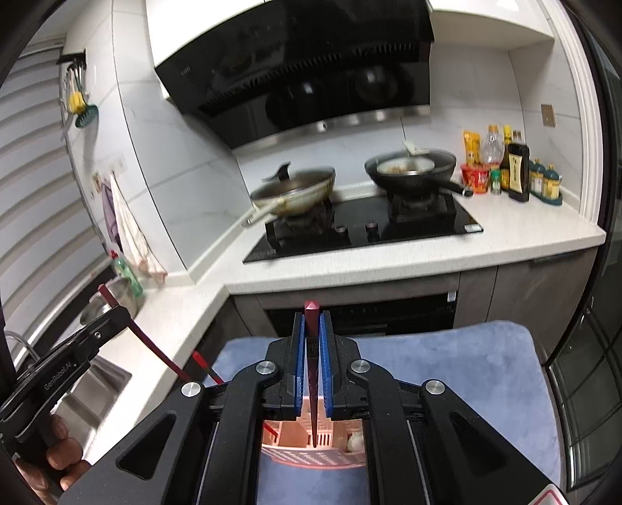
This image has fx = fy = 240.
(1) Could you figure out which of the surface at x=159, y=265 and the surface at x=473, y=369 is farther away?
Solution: The surface at x=159, y=265
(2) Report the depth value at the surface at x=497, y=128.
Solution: 26.5 inches
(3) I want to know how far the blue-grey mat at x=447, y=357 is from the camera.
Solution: 14.3 inches
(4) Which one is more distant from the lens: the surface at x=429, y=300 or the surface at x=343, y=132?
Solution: The surface at x=343, y=132
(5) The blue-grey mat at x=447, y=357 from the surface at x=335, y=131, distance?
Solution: 37.3 inches
